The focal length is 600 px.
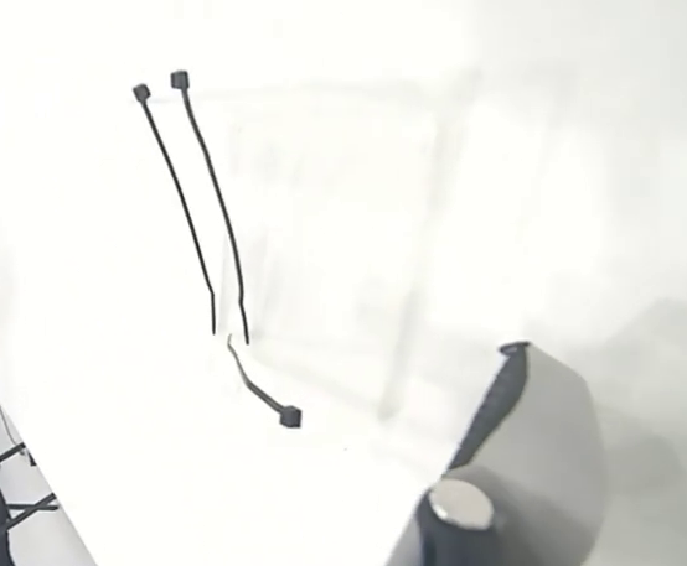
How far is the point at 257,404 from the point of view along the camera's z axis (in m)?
0.21

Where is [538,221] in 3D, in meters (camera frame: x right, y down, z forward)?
(0.039, -0.012, 0.140)

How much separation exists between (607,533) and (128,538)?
0.28 meters

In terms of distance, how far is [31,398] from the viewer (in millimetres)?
444

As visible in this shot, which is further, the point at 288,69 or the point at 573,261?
the point at 288,69

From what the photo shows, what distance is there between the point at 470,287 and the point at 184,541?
200mm

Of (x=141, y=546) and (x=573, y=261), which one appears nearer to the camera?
(x=573, y=261)

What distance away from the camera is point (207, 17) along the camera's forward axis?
0.22m

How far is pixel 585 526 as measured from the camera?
0.274ft

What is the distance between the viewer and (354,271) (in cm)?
17.7

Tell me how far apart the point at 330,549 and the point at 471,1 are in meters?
0.16

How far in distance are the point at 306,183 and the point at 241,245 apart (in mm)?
40

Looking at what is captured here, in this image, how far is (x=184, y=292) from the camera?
24.6cm

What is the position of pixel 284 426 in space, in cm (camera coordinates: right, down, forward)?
(-2.2, 5.3, 20.0)

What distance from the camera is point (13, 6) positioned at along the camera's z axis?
1.252ft

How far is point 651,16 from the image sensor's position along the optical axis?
0.418 ft

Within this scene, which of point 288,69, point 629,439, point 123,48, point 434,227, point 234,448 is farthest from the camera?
point 123,48

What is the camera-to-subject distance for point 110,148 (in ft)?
0.95

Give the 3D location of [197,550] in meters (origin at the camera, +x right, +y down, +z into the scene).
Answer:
(-0.069, 0.131, 0.250)

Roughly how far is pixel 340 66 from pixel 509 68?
52mm

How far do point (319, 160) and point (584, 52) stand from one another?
0.241 ft

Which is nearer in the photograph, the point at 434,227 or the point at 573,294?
the point at 573,294

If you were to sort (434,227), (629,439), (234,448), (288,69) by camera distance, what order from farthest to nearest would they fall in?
(234,448) > (288,69) > (434,227) > (629,439)
